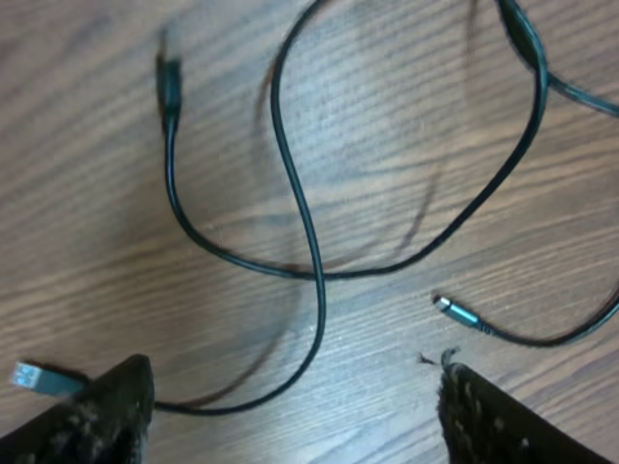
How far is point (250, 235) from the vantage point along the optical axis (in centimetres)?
24.3

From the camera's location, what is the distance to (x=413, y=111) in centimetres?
24.1

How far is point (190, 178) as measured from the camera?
0.762ft

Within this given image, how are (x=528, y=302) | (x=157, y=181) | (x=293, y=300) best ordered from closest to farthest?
(x=157, y=181)
(x=293, y=300)
(x=528, y=302)

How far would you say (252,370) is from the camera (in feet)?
0.851

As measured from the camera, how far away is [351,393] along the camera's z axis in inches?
10.68

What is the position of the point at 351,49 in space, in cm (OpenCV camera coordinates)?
(2.3, -10.0, 23.0)

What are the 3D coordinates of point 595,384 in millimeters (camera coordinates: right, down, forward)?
(201, 108, 295)

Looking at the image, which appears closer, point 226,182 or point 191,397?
point 226,182

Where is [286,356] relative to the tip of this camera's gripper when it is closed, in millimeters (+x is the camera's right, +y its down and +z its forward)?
(-12, 44, 165)

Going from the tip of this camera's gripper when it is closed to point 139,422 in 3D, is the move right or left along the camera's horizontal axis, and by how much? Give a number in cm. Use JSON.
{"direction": "left", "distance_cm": 3.5}

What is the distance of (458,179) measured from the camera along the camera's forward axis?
25.3 cm

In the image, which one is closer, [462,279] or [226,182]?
[226,182]

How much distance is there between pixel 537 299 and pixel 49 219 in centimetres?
30.1

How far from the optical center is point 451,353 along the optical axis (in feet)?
0.904

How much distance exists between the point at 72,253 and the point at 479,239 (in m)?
0.240

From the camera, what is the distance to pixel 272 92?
22.8 cm

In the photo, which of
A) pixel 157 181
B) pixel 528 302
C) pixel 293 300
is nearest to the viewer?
pixel 157 181

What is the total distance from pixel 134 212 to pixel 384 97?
0.155 meters

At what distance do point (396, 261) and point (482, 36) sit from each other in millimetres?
138

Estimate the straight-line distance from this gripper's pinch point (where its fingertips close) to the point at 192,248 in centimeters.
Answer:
16.0

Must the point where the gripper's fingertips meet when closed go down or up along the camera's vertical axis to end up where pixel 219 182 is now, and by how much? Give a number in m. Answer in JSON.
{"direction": "up", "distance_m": 0.062}

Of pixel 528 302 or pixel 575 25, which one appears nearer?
pixel 575 25

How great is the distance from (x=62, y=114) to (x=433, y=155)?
0.677ft

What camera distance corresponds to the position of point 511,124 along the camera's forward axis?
0.821ft

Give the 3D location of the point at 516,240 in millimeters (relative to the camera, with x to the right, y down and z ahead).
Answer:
(131, 5, 265)

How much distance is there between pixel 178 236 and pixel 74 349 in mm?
93
